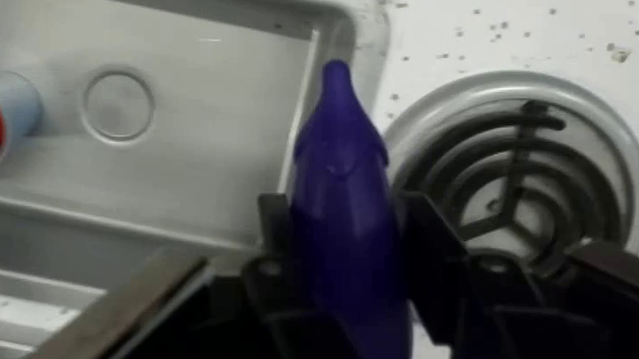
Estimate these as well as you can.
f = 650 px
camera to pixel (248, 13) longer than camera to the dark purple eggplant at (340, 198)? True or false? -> True
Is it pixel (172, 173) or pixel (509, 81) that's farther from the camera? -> pixel (172, 173)
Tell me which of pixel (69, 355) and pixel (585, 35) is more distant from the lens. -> pixel (585, 35)
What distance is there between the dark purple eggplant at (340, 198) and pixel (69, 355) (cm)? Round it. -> 8
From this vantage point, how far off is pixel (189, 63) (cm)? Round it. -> 36
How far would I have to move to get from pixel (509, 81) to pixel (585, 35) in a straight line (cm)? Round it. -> 4
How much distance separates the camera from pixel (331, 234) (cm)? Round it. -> 15
